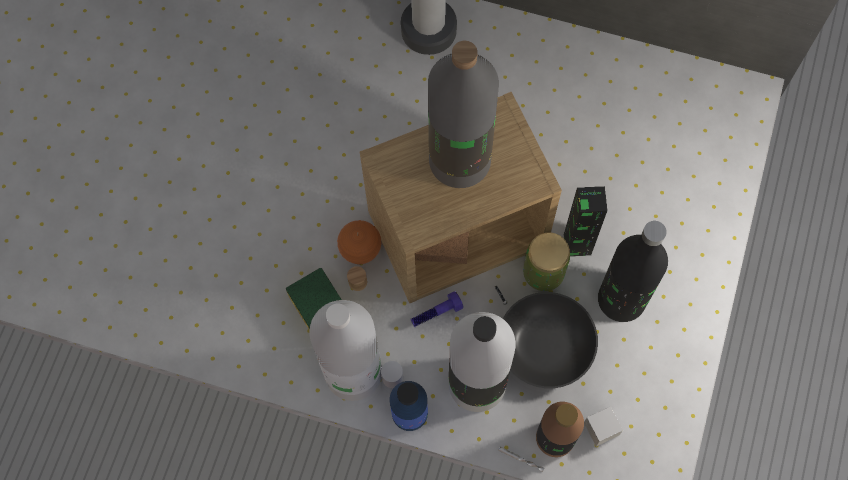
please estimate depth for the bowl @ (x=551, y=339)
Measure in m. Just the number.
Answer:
1.84
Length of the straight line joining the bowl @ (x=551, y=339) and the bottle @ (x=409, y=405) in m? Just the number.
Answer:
0.28
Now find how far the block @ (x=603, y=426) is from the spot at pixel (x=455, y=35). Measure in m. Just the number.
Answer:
0.70
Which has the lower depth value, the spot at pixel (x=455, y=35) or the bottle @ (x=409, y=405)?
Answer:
bottle @ (x=409, y=405)
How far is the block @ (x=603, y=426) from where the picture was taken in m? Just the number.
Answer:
1.76
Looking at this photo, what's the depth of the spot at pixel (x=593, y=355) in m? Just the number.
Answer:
1.80
